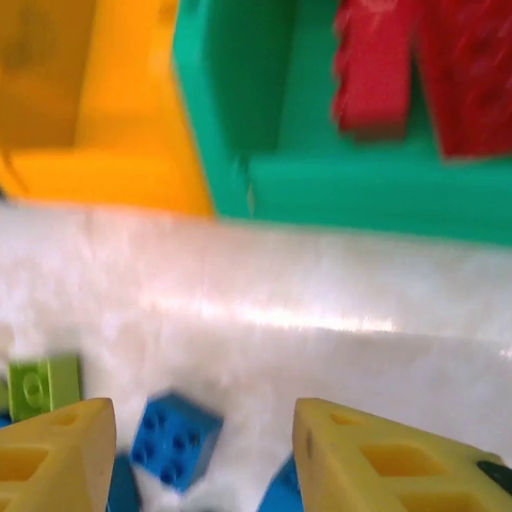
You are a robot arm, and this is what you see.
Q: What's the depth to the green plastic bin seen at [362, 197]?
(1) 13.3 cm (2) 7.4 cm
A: (1) 13.3 cm
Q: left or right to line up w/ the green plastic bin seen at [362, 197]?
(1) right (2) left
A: (1) right
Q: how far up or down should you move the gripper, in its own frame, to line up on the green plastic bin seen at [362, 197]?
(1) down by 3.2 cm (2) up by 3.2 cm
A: (2) up by 3.2 cm
